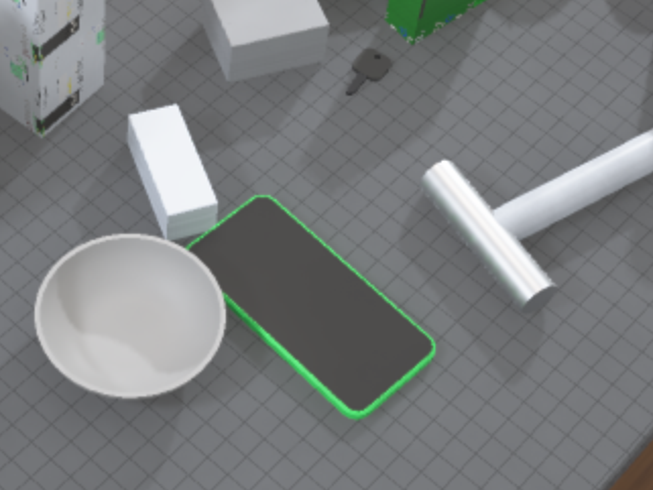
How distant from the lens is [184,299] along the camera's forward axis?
42.77 inches

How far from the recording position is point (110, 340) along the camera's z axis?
107.1cm

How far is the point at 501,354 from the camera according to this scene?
43.36 inches

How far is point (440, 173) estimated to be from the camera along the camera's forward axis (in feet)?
3.75

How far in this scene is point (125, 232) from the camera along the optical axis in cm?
112.1

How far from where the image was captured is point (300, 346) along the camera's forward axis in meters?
1.08

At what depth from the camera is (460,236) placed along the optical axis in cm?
113.7

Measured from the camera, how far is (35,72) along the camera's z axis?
3.610ft
